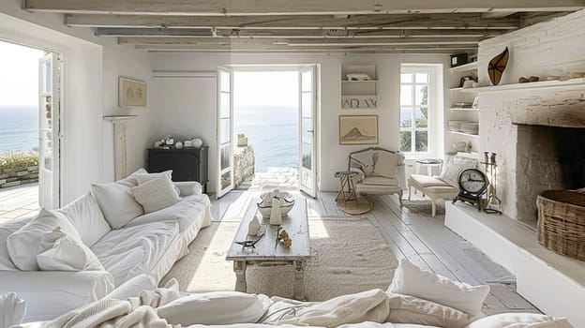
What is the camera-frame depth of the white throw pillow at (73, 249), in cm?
220.1
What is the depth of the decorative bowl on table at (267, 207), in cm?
391.4
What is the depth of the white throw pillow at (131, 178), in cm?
416.6
